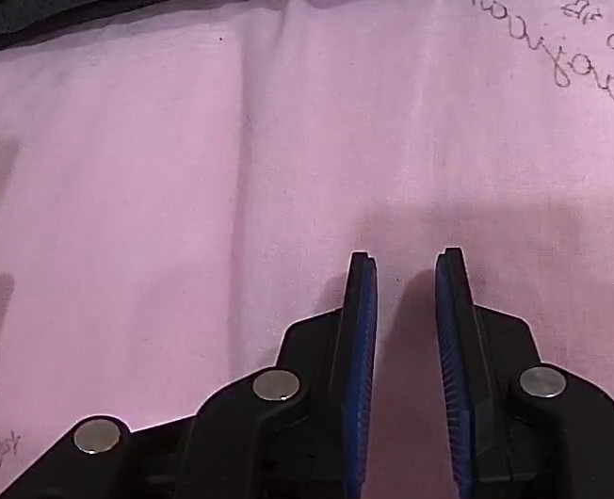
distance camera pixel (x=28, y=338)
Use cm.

15.0 cm

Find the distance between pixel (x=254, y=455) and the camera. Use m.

0.074 m

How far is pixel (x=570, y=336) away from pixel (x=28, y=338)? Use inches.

5.4 in

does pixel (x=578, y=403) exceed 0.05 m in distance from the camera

Yes

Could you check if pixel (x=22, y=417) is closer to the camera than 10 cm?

No

